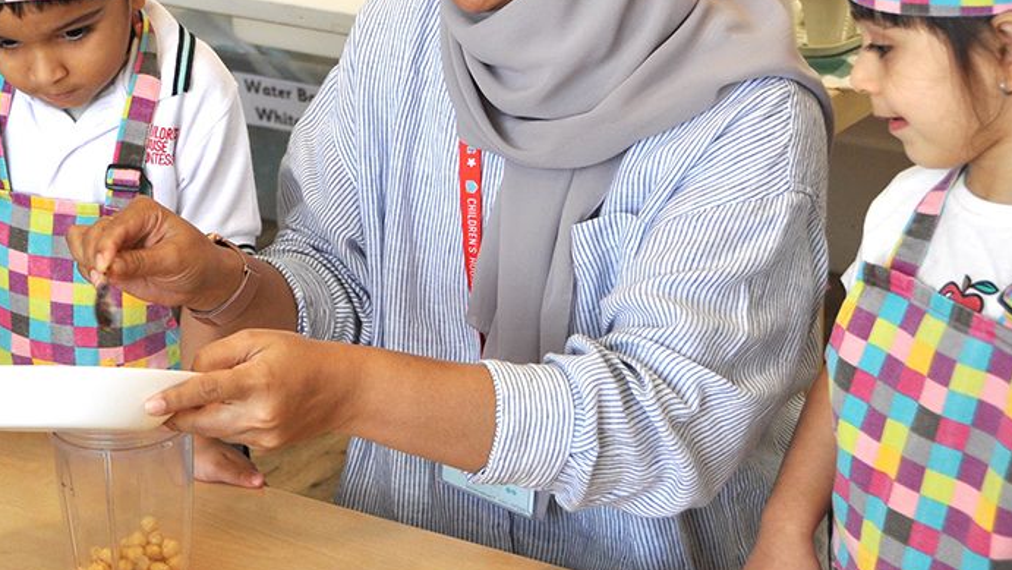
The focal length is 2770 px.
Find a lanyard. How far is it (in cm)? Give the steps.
Location: (469, 205)
Edge pixels: (469, 145), (472, 290)
Size in the image = √((472 - 469)² + (290 - 145)²) = 145 px
Actual size ≈ 12.7 cm
Distance = focal length × actual size / size in the image = 2770 × 12.7 / 145 = 242.6 cm
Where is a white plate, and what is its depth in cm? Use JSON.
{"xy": [43, 393], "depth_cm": 193.1}
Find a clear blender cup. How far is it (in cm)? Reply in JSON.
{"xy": [126, 520], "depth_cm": 210.9}
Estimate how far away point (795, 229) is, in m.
2.24
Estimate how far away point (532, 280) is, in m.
2.37
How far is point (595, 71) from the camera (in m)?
2.31
